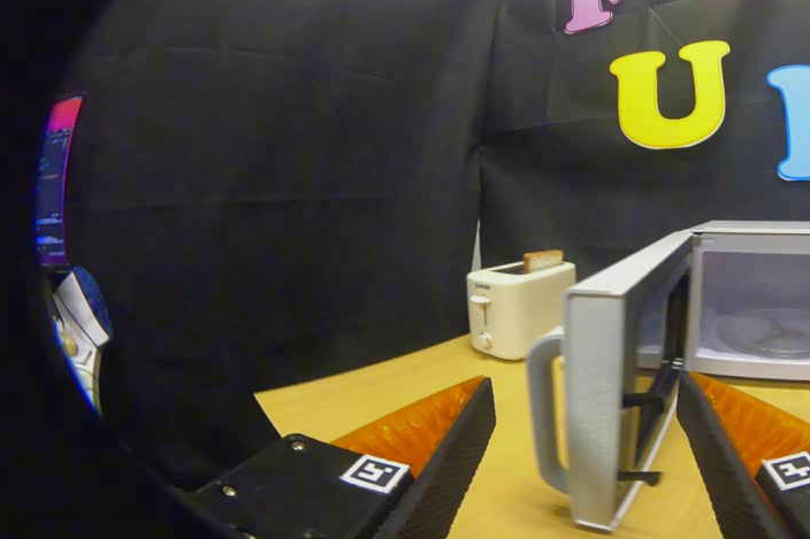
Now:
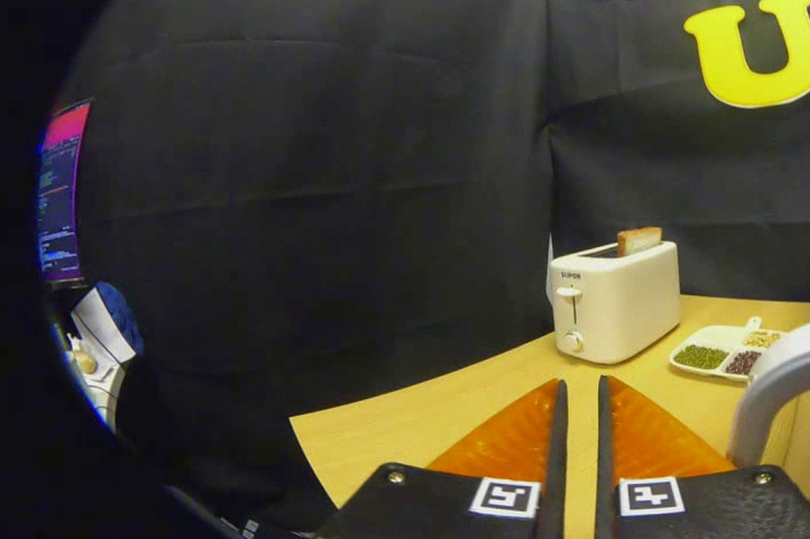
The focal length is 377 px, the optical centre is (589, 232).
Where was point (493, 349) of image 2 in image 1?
[418, 347]
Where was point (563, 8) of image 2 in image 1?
[508, 36]
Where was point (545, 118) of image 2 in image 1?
[478, 142]
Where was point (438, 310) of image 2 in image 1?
[372, 310]
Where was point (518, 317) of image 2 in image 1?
[442, 318]
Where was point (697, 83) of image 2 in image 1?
[613, 122]
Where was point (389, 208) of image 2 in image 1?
[335, 217]
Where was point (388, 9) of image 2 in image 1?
[351, 29]
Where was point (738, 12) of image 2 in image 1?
[659, 57]
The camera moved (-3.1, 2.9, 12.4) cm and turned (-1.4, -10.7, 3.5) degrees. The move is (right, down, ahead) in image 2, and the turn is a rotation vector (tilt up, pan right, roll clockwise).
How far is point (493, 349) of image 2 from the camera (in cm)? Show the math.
In image 1: (418, 347)
Lens distortion: too large to triangulate
Depth by eye ≈ 87.9 cm
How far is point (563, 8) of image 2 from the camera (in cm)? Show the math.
In image 1: (508, 36)
Lens distortion: too large to triangulate
Depth by eye ≈ 97.2 cm
